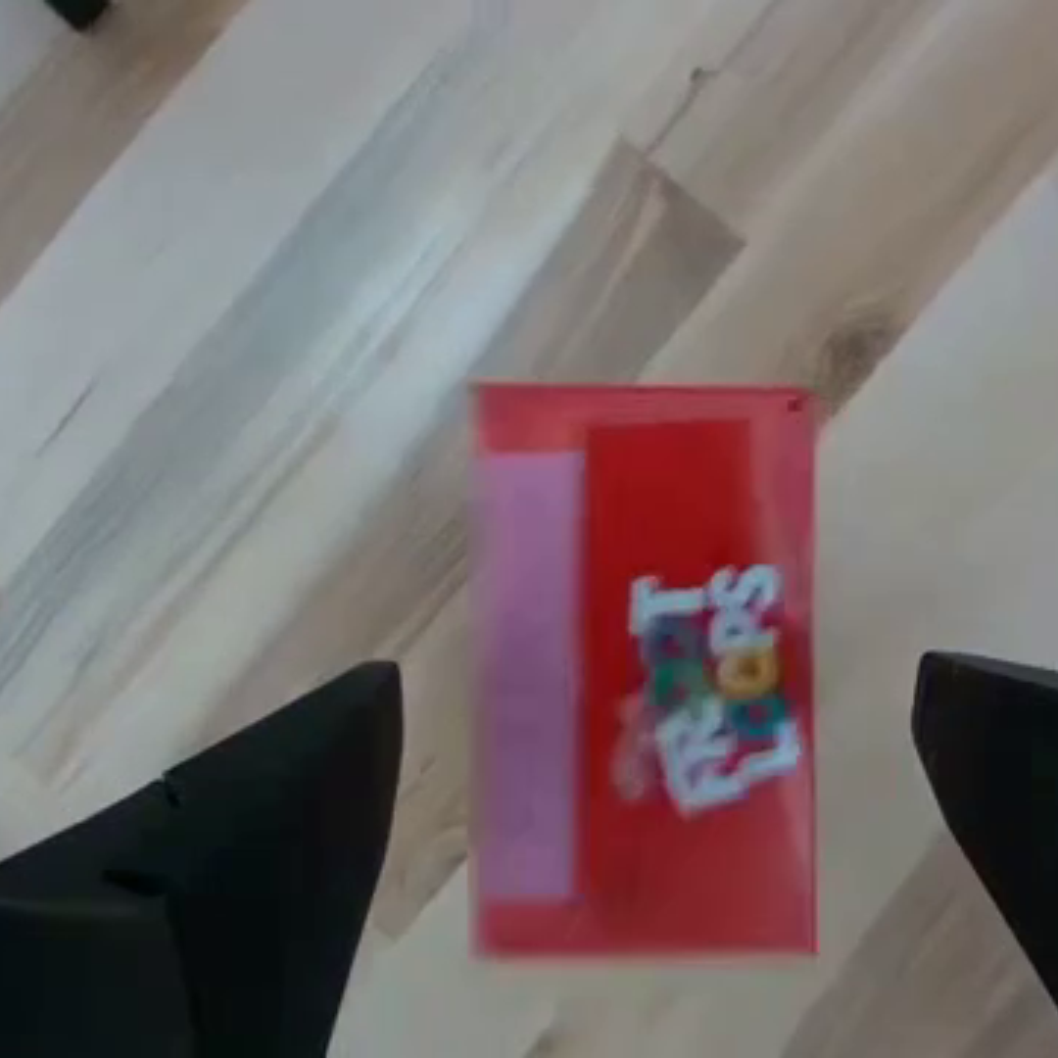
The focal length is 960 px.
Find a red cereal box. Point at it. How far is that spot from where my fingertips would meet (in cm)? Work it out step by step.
Where the fingertips would meet: at (658, 704), depth ≈ 11.0 cm
Red cereal box: at (642, 812), depth ≈ 11.6 cm
Forward = object depth - fingertip depth = 11.6 - 11.0 = 0.6 cm
Right of the fingertips ≈ -0.1 cm
Down from the fingertips ≈ 1.4 cm
Total distance = sqrt(forward^2 + right^2 + down^2) = sqrt(0.6^2 + (-0.1)^2 + 1.4^2) = 1.5 cm
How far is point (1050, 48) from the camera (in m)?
0.24
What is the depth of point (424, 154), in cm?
23.1
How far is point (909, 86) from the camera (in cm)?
23.5
